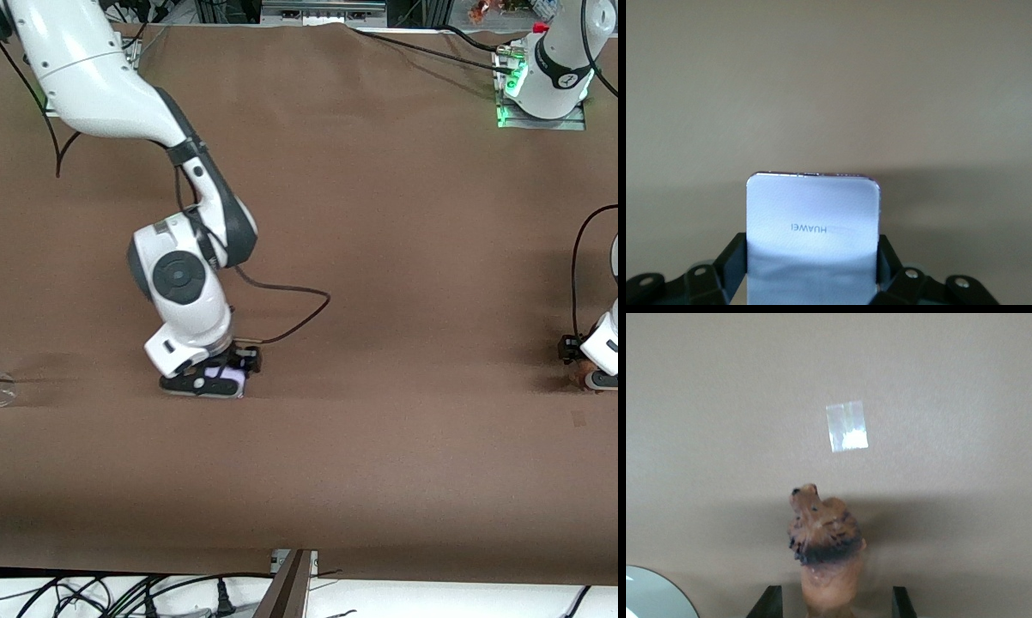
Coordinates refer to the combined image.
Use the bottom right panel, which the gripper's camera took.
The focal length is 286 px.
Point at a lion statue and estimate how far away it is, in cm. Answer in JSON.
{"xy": [826, 566], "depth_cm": 12.6}
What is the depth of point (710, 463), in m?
0.188
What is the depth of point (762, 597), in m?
0.141
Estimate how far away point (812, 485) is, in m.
0.130
